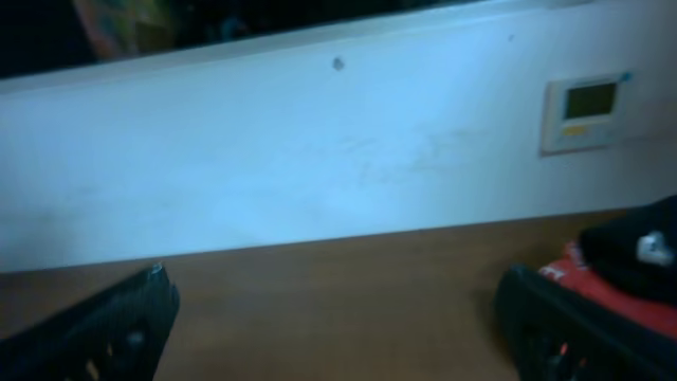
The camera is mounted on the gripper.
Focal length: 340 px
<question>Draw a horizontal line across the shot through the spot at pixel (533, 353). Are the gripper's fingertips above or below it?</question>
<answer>above</answer>
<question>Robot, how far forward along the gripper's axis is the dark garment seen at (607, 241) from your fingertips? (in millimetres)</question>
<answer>approximately 215 mm</answer>
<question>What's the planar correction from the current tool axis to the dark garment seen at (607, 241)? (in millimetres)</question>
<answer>right 268 mm; down 116 mm</answer>
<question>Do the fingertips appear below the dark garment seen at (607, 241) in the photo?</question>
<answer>yes</answer>
